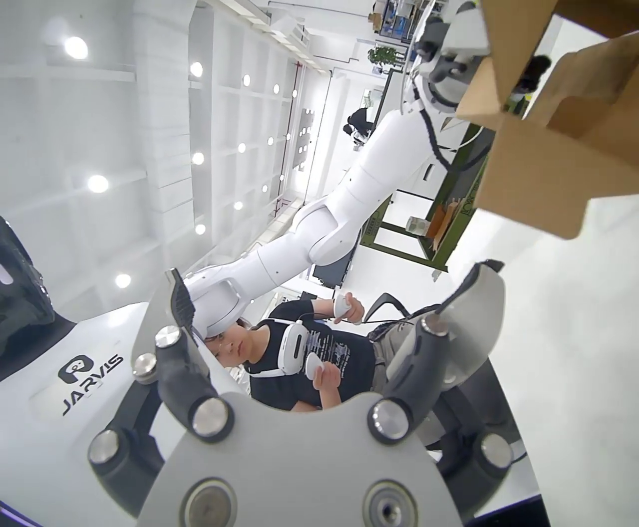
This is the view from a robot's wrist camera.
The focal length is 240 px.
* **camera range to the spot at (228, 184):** 191.2 inches
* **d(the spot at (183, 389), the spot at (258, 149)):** 230.4 inches
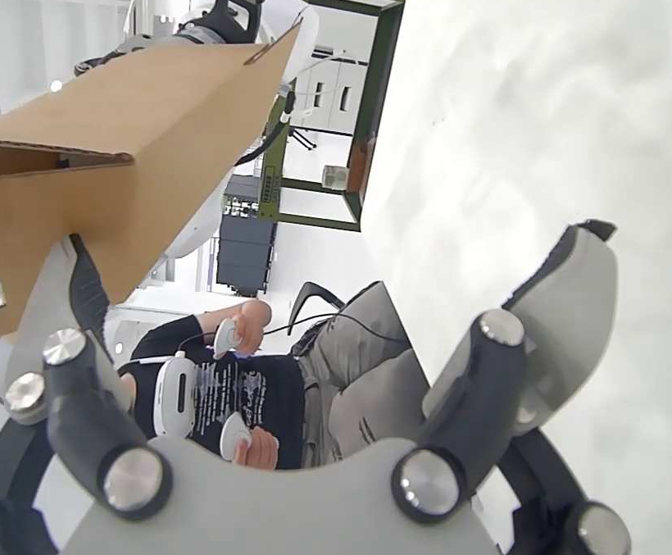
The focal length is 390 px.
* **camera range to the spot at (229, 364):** 35.0 inches
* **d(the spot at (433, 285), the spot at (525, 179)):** 6.6 inches
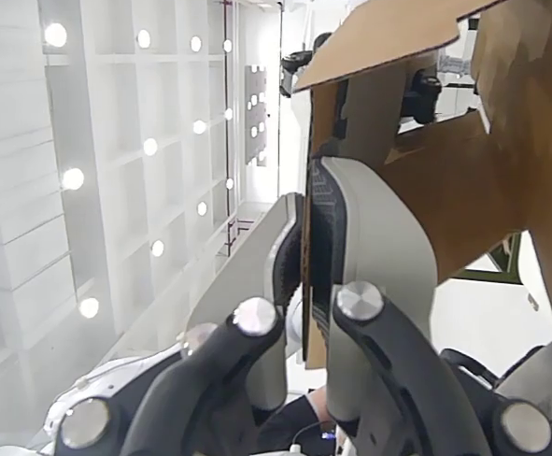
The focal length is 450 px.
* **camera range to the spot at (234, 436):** 3.2 inches
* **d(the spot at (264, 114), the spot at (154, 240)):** 89.6 inches
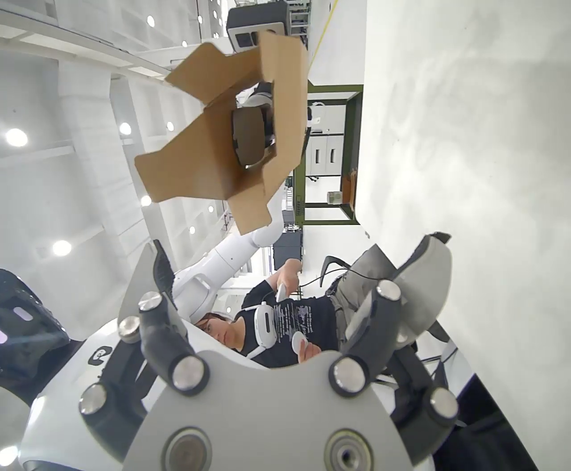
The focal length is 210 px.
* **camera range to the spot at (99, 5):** 117.8 inches
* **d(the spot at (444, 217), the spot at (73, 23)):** 195.5 inches
